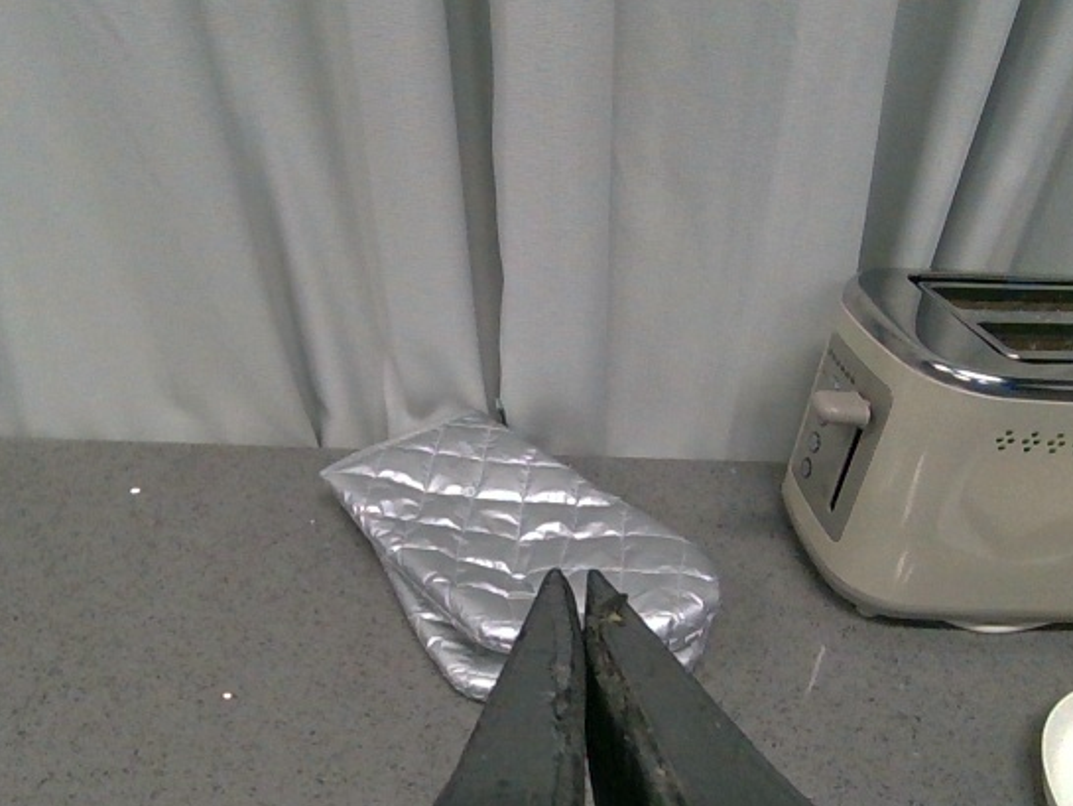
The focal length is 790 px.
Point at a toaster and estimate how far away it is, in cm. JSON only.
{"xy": [949, 489], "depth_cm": 43.6}
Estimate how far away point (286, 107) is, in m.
0.522
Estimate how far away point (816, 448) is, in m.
0.521
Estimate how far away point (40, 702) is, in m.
0.432
